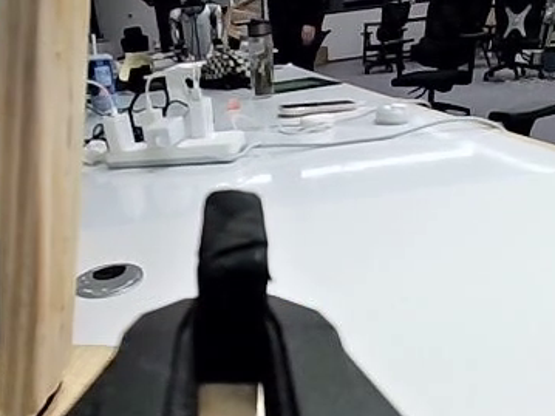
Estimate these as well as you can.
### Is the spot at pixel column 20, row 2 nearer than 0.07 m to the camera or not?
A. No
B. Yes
A.

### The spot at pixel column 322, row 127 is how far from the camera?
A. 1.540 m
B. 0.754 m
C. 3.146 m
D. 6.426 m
B.

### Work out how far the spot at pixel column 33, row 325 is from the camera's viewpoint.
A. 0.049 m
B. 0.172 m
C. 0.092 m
B.

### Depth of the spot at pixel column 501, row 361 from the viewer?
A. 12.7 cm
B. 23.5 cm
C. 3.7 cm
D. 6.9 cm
B.

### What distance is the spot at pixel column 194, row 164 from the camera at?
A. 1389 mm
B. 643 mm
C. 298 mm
B.

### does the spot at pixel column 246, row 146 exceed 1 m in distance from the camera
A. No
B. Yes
A.

